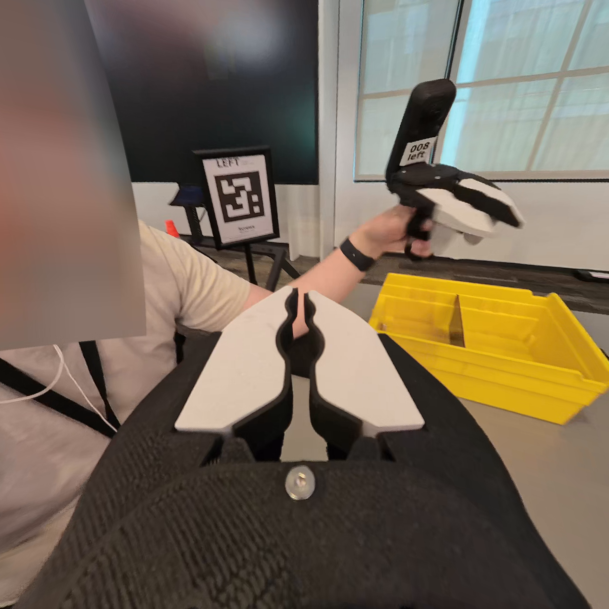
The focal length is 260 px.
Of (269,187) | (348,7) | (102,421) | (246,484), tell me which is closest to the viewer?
(246,484)

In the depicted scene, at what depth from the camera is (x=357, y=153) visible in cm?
256.0

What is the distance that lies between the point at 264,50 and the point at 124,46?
2.776 ft

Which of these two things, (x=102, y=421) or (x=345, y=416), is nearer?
(x=345, y=416)

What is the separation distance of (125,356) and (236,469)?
36.2 centimetres

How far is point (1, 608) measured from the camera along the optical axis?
31.6cm

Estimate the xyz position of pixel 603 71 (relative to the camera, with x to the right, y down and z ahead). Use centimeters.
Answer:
(208.1, -161.8, 177.7)

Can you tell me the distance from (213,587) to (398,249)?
1.292ft

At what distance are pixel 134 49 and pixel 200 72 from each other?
0.420 m

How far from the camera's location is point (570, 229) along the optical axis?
2.165 m

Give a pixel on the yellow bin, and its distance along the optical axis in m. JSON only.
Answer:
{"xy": [494, 372], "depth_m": 0.339}

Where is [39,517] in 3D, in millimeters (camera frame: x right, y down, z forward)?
(-284, 228, 274)

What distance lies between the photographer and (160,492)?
4.9 centimetres

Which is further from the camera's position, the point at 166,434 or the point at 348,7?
the point at 348,7

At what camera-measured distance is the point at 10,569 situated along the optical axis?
0.957ft

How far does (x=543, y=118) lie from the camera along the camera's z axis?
1986 millimetres

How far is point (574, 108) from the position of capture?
6.242 feet

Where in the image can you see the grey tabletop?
(514, 468)

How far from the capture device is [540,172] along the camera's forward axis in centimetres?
213.2
